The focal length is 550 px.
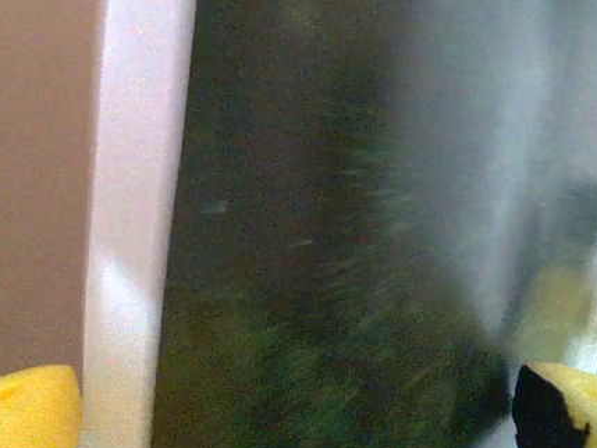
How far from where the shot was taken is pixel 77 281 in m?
0.206

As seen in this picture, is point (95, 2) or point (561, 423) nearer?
point (561, 423)

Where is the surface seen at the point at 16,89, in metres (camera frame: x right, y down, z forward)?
(-0.098, -0.047, 0.186)

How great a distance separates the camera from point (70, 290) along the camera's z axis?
0.668 feet

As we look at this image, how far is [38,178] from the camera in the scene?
0.633ft

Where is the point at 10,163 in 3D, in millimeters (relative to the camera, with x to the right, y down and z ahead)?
(-98, -21, 184)

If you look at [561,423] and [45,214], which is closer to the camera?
[561,423]

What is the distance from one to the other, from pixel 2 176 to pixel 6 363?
0.206ft

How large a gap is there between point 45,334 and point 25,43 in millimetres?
104

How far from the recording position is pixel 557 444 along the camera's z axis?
3.21 inches

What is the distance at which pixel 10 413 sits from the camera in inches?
2.98

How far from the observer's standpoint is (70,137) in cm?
20.4

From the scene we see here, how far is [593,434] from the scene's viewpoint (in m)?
0.071

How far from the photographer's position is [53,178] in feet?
0.648

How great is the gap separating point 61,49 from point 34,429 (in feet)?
0.530

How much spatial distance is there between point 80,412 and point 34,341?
0.114 meters

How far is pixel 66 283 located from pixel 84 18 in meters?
0.102

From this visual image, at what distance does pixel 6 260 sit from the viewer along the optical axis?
0.184 metres

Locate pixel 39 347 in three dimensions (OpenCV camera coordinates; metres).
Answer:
(-0.091, 0.043, 0.193)

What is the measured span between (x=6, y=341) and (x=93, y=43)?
11.5 centimetres
